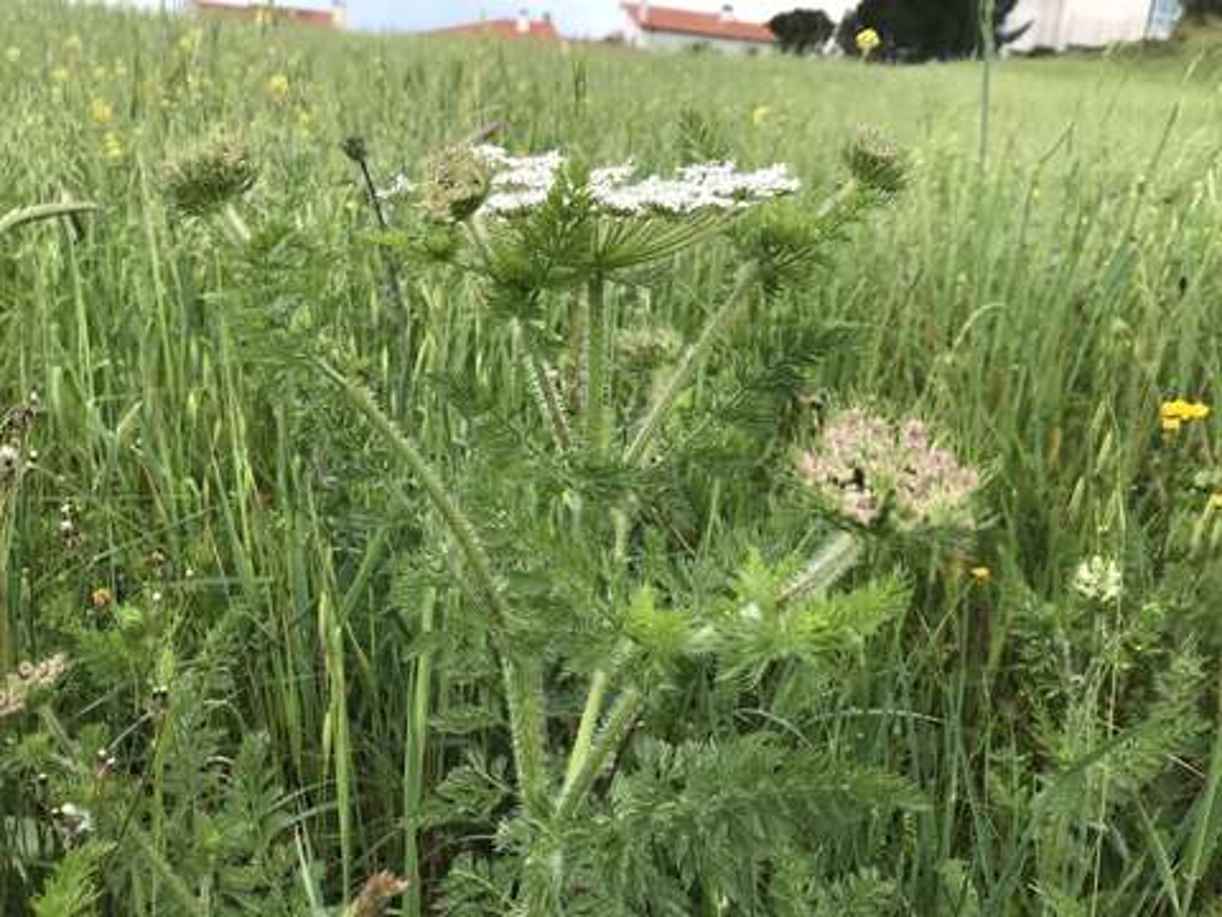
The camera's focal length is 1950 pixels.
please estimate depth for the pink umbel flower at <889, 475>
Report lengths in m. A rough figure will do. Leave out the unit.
0.53
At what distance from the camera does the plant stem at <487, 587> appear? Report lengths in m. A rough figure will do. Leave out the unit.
0.58
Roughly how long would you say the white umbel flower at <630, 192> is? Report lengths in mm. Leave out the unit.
90
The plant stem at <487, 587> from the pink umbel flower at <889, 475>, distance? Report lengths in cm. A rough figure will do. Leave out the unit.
13
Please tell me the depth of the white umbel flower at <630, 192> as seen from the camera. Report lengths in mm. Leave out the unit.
573
